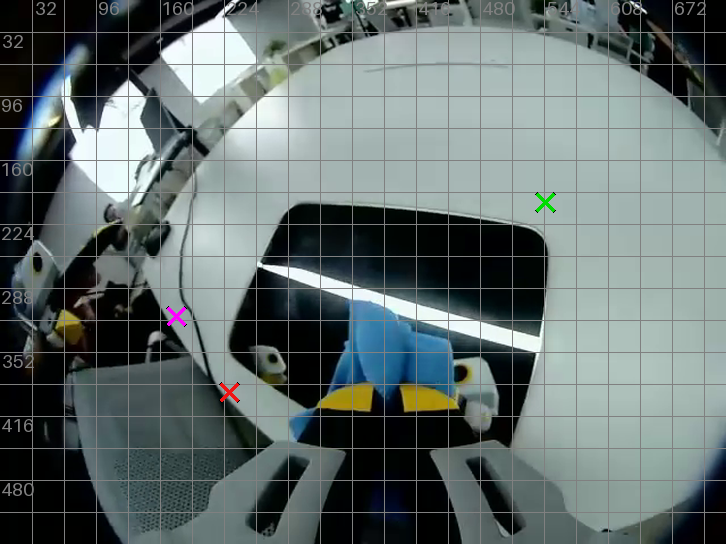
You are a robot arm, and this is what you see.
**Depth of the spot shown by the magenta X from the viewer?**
9.6 inches.

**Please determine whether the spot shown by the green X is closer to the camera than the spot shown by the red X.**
Yes.

